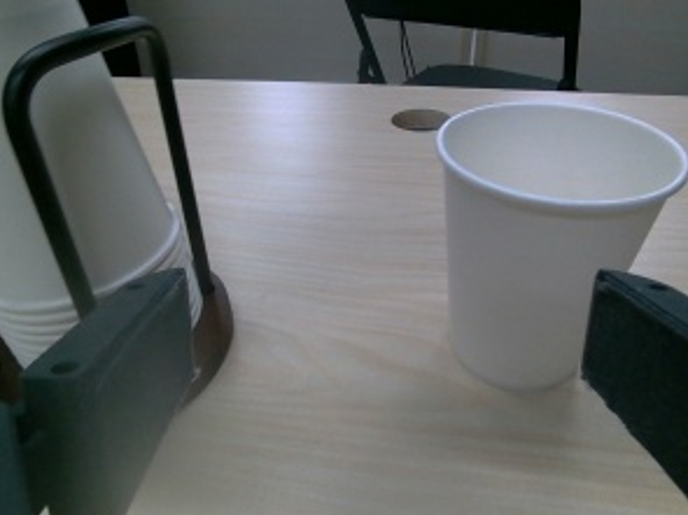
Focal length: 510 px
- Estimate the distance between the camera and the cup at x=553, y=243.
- 0.144m.
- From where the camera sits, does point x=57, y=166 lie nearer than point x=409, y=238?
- Yes.
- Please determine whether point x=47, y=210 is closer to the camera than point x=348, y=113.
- Yes.
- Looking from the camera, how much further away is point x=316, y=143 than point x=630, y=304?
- 0.308m.
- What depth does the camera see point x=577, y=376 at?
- 0.199m.
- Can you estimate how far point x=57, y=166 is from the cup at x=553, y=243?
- 0.146m.
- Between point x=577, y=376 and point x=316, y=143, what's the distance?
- 0.260m.
